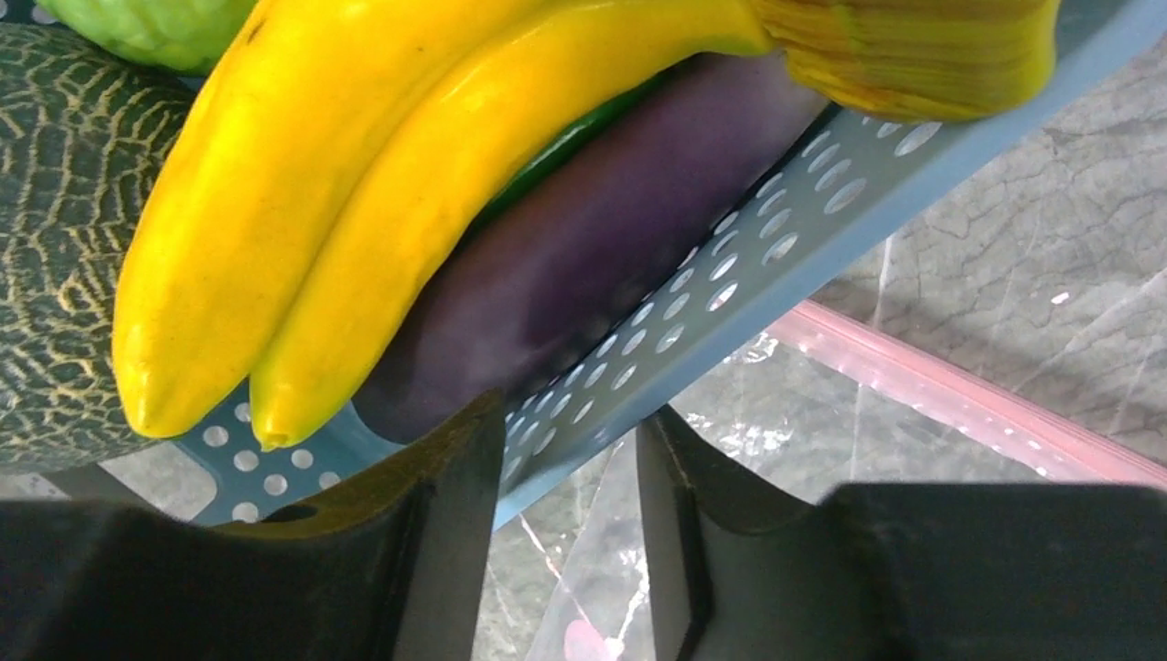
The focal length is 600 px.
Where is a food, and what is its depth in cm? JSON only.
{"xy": [91, 110], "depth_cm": 13.3}
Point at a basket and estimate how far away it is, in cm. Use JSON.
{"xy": [869, 168], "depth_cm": 11.1}
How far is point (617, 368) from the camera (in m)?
0.146
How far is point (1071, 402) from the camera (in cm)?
18.4
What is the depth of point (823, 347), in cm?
19.4
